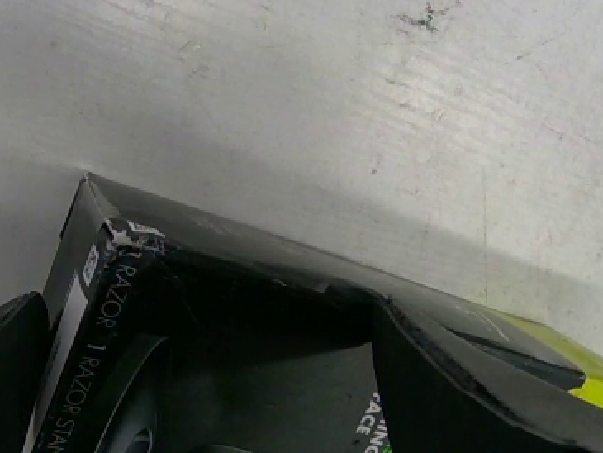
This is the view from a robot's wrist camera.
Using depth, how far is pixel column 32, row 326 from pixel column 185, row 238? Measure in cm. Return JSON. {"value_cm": 3.7}
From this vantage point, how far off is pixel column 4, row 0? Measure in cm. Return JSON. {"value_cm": 14.4}
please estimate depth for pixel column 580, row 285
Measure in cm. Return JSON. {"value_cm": 25.1}
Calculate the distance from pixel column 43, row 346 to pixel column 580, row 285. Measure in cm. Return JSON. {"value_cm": 19.5}
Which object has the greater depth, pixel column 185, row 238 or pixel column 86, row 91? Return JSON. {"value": "pixel column 86, row 91"}
